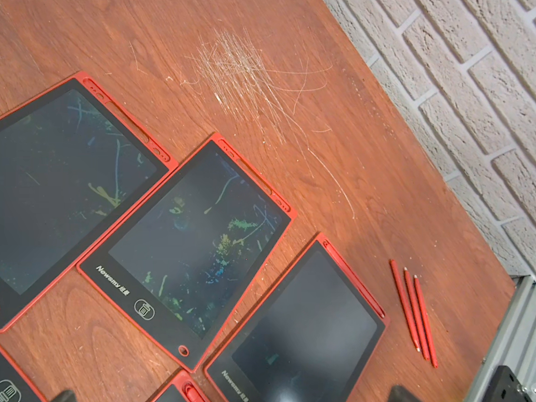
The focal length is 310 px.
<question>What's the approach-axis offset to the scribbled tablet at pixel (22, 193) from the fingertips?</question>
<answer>For the fingertips to be even with the scribbled tablet at pixel (22, 193), the arm must advance 20.2 centimetres.</answer>
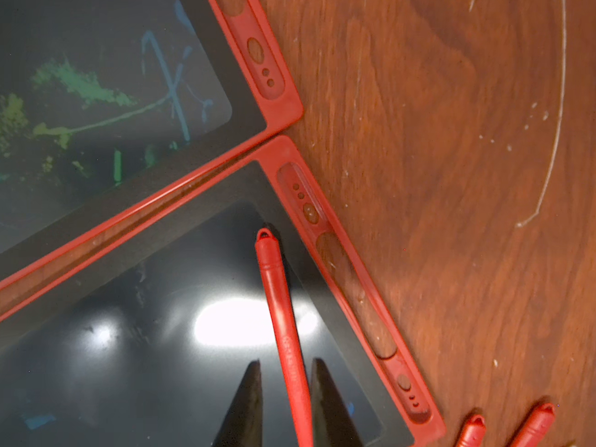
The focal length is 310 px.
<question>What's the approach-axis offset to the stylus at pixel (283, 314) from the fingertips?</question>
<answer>For the fingertips to be even with the stylus at pixel (283, 314), the arm must advance 3.3 centimetres.</answer>
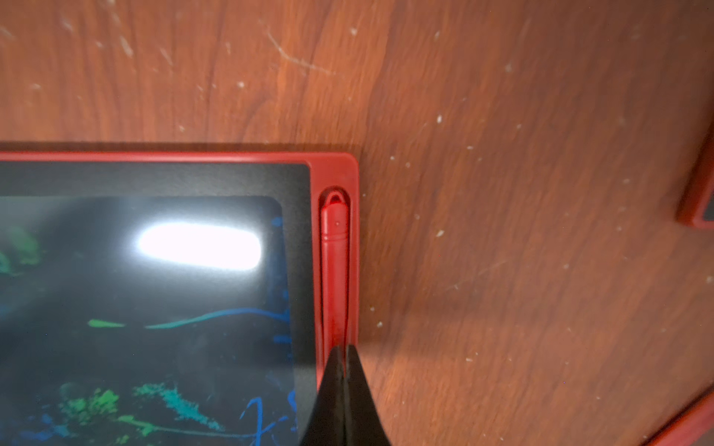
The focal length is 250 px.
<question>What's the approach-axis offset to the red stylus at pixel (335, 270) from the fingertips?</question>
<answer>For the fingertips to be even with the red stylus at pixel (335, 270), the arm must advance 0.6 centimetres.</answer>
